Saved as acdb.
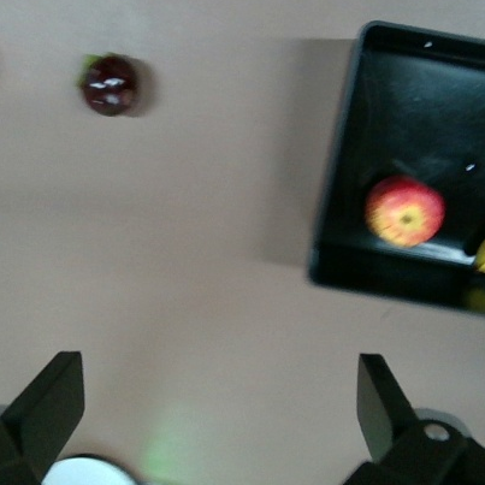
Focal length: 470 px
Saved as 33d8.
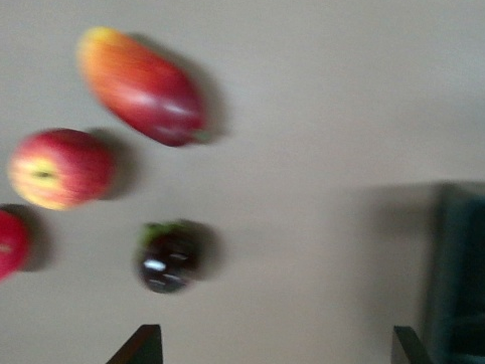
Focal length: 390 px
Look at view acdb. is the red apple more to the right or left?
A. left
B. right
B
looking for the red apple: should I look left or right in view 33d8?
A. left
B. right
A
